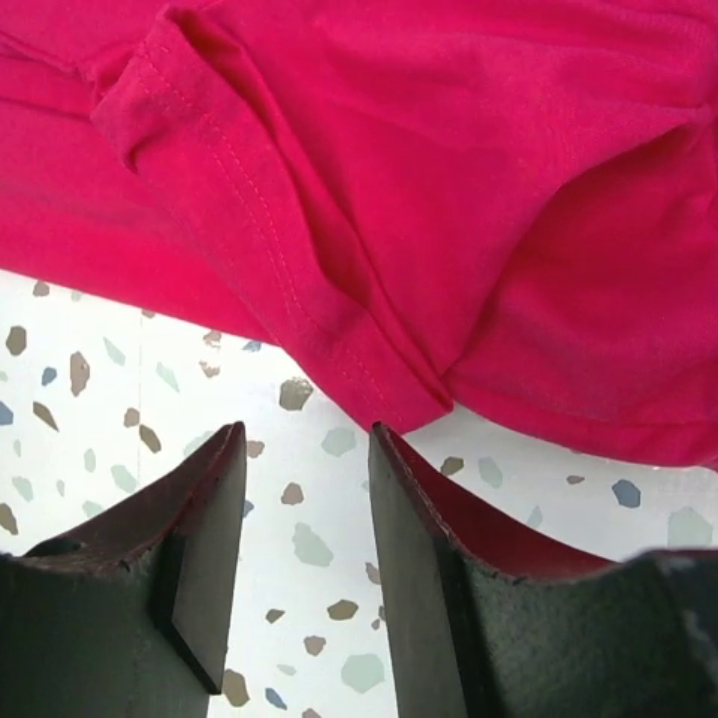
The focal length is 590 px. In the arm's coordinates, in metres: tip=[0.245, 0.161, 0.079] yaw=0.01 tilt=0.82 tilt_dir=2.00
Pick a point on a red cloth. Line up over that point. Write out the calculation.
Red cloth: pixel (500, 208)
Spot straight below the gripper: (370, 400)
Error right in the picture ≈ 0.043 m
Error up in the picture ≈ 0.058 m
Picture right, in the arm's axes = (cos(yaw), sin(yaw)) = (cos(0.01), sin(0.01)) = (1.000, 0.010)
Picture up, in the arm's axes = (-sin(yaw), cos(yaw)) = (-0.010, 1.000)
Move = error right × picture right + error up × picture up = 0.043 × (1.000, 0.010) + 0.058 × (-0.010, 1.000) = (0.042, 0.058) m
New position = tip + move = (0.245, 0.161) + (0.042, 0.058) = (0.287, 0.219) m
Distance to move = √(0.042² + 0.058²) = 0.072 m
Lined up already (within 0.02 m)? 0.072 ≥ 0.02, so no
